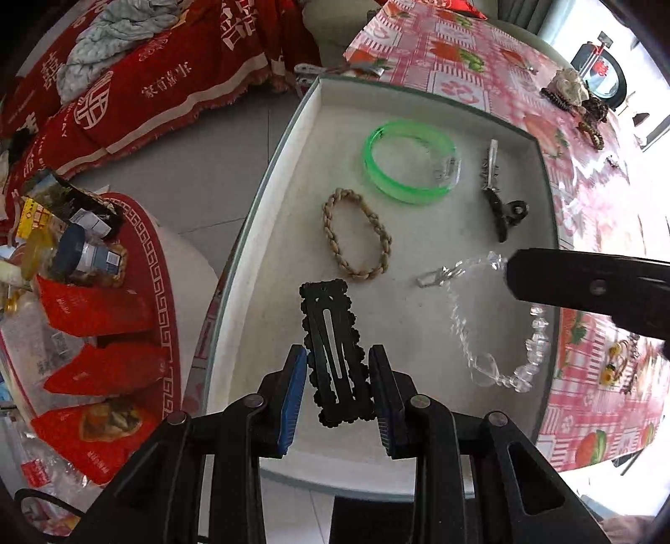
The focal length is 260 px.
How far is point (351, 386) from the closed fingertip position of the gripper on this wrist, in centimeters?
2.0

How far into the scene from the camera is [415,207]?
0.17 meters

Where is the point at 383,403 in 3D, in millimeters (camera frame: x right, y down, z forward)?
(16, 41, 83)

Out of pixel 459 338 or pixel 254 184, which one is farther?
pixel 254 184

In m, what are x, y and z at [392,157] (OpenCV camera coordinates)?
(0.042, -0.099, 0.179)

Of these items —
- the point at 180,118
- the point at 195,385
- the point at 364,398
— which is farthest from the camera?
the point at 180,118

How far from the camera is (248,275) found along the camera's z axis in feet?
0.49

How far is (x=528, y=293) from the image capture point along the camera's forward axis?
2.85 inches

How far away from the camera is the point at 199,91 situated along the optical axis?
2.102ft

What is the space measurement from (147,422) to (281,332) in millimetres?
379

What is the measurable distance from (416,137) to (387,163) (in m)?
0.04

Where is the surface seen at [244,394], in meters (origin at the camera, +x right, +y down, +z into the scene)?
(-0.060, 0.070, 0.149)

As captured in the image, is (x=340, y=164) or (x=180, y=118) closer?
(x=340, y=164)

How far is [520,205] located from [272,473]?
0.24 metres

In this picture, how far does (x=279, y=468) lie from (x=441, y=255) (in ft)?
0.55

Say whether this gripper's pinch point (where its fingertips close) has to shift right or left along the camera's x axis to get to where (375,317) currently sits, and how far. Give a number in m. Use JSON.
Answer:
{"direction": "right", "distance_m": 0.023}

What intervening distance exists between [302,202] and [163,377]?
1.216ft

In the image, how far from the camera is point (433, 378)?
0.15m

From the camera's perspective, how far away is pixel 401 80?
0.21 meters

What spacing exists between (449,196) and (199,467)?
210 mm

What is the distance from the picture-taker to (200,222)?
0.77 meters

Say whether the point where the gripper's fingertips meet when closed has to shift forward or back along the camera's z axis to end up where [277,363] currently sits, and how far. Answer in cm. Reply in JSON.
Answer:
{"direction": "forward", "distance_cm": 2.2}

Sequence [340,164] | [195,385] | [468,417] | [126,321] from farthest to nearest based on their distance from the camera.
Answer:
[126,321]
[340,164]
[195,385]
[468,417]

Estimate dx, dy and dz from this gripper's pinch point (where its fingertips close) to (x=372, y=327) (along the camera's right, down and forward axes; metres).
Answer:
(0.021, -0.009, 0.025)

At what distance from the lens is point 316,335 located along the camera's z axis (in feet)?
0.43

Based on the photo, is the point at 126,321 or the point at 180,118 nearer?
the point at 126,321
